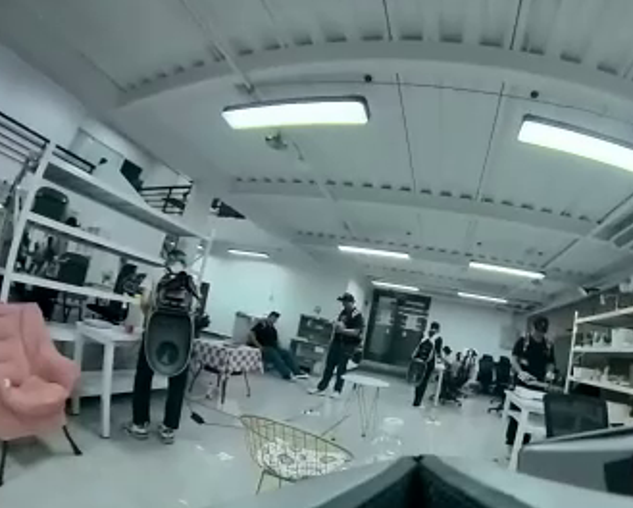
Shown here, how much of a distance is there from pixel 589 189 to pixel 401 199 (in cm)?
213.7

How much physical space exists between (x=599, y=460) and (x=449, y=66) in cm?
203.4

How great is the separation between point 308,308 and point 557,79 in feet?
15.253

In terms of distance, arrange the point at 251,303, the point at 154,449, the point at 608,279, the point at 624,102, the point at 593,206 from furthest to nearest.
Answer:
1. the point at 251,303
2. the point at 608,279
3. the point at 593,206
4. the point at 154,449
5. the point at 624,102

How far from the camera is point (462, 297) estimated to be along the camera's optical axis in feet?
14.822

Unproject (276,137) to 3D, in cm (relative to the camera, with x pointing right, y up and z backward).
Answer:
(-37.5, 101.4, -263.3)

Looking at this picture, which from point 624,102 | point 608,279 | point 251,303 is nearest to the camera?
point 624,102

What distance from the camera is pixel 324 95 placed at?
2.441m

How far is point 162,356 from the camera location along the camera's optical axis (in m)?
2.169

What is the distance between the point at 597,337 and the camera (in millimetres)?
2531

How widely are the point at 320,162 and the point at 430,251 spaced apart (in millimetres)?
2323

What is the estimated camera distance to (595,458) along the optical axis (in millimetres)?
77

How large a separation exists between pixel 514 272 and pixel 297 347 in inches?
153.75

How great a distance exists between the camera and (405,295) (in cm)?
481.0

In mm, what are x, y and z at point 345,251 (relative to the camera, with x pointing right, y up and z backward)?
(490, 57, -5127)

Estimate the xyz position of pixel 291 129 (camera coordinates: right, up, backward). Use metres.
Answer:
(-0.289, 1.267, -3.064)

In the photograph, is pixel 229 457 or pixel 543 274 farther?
pixel 543 274

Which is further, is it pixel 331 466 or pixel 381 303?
pixel 381 303

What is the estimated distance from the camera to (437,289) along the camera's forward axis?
4509 millimetres

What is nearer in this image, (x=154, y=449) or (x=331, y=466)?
(x=331, y=466)

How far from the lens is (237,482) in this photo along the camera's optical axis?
1679mm

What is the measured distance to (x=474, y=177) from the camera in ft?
9.095

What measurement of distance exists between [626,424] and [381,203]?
375.5 centimetres
